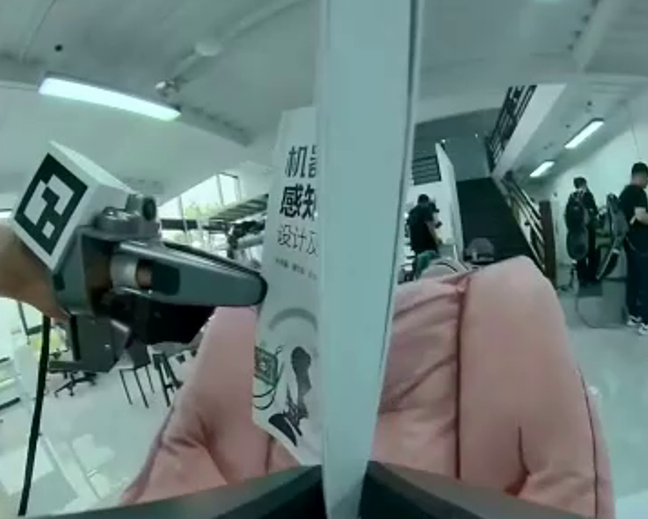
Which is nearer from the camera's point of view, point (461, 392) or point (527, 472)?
point (527, 472)

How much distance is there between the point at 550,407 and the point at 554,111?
4409 millimetres

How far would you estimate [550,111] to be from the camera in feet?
9.424

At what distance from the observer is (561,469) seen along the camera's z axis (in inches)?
6.15

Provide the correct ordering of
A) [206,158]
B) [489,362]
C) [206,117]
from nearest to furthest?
[489,362]
[206,117]
[206,158]

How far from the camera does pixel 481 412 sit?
0.890 feet

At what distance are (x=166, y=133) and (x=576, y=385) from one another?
154.06 inches

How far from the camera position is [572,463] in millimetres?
154

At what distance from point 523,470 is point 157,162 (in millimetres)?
4564

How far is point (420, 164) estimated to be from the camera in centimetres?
799.8

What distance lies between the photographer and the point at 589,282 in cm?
280.6

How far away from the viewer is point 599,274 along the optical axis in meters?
2.774

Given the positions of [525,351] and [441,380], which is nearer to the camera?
[525,351]

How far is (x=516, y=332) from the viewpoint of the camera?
292mm

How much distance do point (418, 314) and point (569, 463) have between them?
29.1cm

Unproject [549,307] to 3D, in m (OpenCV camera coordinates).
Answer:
(0.301, 0.049, 0.296)

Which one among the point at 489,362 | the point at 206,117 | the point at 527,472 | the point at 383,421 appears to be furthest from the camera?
the point at 206,117

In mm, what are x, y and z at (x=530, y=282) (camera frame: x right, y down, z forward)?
(296, 19, 334)

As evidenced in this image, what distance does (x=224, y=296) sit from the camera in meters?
0.177

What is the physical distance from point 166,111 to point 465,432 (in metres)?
2.884

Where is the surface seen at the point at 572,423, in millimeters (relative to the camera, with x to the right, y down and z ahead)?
(259, 155, 181)

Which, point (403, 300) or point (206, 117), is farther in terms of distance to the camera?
point (206, 117)

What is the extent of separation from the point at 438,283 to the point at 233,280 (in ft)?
1.198
